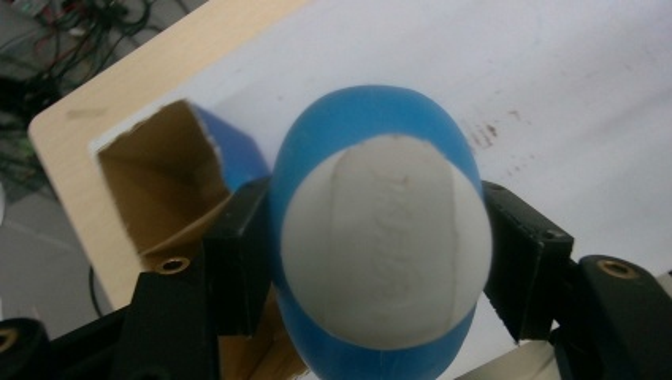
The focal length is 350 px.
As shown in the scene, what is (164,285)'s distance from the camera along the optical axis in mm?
66

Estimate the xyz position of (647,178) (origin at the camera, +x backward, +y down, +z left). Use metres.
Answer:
(-0.392, -0.014, -0.358)

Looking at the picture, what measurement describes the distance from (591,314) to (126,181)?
1.169 feet

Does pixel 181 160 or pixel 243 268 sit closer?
pixel 243 268

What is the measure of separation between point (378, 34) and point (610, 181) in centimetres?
32.9

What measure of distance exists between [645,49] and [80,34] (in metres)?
1.636

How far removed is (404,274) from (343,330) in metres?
0.018

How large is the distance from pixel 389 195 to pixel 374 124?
0.019 m

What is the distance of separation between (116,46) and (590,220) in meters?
1.511

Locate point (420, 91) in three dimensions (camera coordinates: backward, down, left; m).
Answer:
(-0.427, -0.124, -0.105)

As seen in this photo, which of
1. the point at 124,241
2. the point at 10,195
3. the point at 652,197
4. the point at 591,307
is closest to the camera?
the point at 591,307

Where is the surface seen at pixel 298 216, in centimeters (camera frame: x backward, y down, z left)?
(-7.2, 0.5, 0.8)

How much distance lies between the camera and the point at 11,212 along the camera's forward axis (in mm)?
1254

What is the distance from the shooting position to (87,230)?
0.497 metres

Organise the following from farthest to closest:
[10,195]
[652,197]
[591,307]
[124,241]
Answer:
[10,195] > [124,241] > [652,197] > [591,307]

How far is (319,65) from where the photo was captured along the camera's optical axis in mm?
445

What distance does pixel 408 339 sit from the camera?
7.1cm

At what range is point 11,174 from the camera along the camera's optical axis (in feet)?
4.108

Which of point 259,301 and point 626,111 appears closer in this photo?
point 259,301

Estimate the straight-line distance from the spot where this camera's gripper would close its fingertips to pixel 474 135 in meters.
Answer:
0.351

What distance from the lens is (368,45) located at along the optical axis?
0.438 meters

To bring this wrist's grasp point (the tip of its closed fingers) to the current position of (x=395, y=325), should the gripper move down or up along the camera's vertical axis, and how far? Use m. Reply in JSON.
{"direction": "down", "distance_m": 0.020}

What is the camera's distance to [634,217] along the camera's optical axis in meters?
0.393

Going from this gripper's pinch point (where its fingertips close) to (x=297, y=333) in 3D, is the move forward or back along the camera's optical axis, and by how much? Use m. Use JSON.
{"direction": "back", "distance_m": 0.026}

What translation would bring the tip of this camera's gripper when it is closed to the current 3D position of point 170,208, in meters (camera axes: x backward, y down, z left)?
(-0.253, 0.011, 0.187)

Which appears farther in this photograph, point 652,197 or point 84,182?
point 84,182

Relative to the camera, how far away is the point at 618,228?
395 millimetres
